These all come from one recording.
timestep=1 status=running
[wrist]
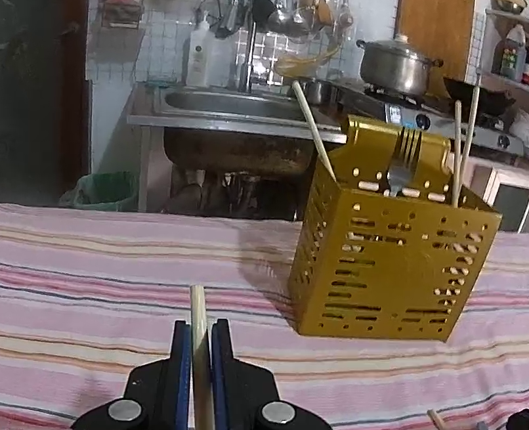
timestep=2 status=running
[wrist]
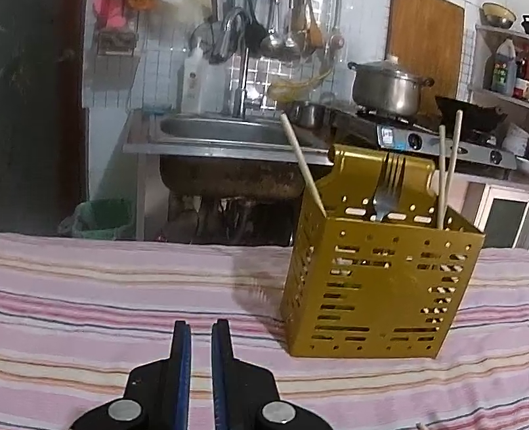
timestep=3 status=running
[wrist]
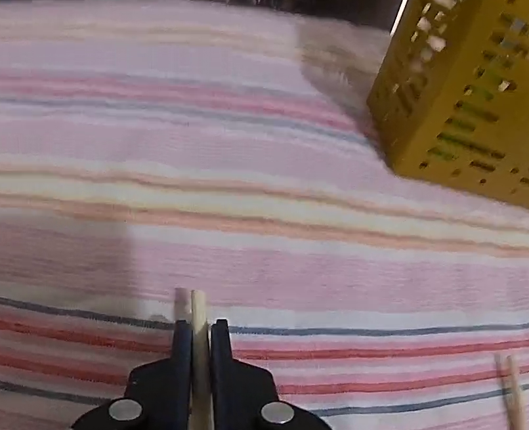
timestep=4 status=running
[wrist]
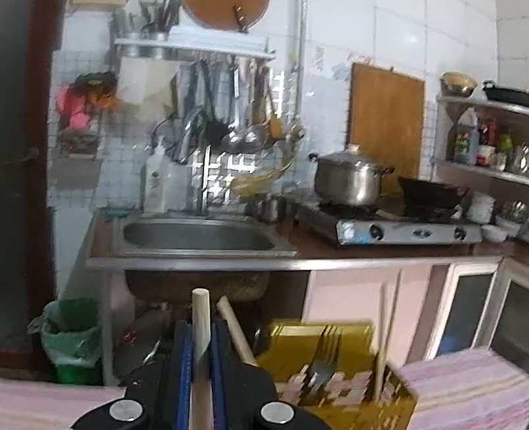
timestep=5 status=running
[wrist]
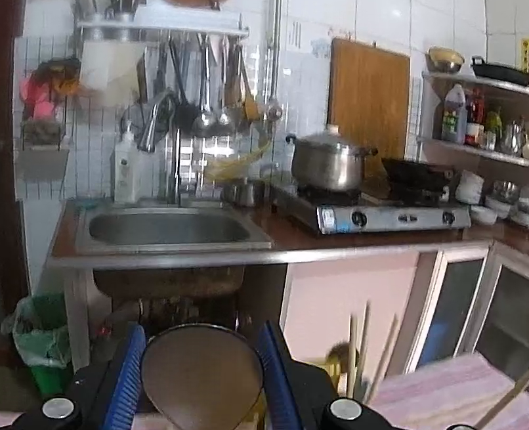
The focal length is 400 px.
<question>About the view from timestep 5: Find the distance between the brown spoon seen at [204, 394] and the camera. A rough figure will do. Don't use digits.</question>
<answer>Ten centimetres</answer>
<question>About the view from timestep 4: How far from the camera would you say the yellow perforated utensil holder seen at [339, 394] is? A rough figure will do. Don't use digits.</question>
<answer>Thirty-eight centimetres</answer>
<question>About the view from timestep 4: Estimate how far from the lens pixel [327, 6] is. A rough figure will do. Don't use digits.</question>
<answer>One hundred fifty-nine centimetres</answer>
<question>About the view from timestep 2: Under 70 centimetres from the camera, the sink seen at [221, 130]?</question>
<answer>Nope</answer>
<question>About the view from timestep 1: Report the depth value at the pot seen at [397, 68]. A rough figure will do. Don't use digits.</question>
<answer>One hundred twenty centimetres</answer>
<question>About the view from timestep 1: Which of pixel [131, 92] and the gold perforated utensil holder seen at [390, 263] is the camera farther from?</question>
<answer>Pixel [131, 92]</answer>
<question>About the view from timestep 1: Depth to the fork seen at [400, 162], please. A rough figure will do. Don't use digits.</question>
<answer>Thirty-four centimetres</answer>
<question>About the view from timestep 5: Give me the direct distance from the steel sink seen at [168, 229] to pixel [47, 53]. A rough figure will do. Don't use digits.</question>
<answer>Seventy-six centimetres</answer>
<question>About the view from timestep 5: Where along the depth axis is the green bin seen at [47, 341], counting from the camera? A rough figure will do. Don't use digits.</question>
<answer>One hundred five centimetres</answer>
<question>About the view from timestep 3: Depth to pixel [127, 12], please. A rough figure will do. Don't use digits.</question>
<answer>Twenty-six centimetres</answer>
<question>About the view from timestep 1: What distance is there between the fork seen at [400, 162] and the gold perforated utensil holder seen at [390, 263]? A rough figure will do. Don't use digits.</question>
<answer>Nine centimetres</answer>
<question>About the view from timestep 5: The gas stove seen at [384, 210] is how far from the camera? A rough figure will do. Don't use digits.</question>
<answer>One hundred twenty-five centimetres</answer>
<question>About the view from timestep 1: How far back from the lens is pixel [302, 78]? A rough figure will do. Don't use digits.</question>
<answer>One hundred forty-eight centimetres</answer>
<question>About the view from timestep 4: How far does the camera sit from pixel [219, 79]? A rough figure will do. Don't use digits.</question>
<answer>One hundred forty-three centimetres</answer>
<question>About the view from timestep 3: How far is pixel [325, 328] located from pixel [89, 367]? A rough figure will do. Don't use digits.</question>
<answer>Eight centimetres</answer>
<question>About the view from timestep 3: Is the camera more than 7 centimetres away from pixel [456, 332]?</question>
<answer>Yep</answer>
